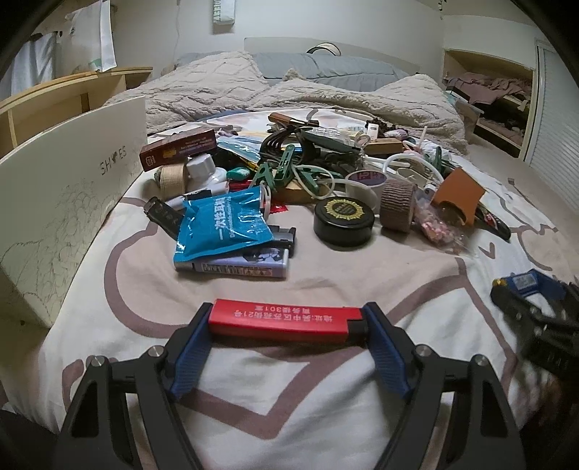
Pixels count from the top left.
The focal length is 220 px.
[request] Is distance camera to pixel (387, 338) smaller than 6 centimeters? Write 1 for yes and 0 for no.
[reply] 0
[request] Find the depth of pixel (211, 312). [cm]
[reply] I'd say 10.5 centimeters.
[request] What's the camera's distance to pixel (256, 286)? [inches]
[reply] Roughly 5.3 inches from the viewpoint.
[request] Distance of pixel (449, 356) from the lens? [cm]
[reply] Estimated at 8.9 centimeters.
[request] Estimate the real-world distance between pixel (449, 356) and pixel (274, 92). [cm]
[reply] My estimate is 74.1 centimeters.
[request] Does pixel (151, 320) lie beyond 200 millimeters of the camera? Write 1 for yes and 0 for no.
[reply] 0
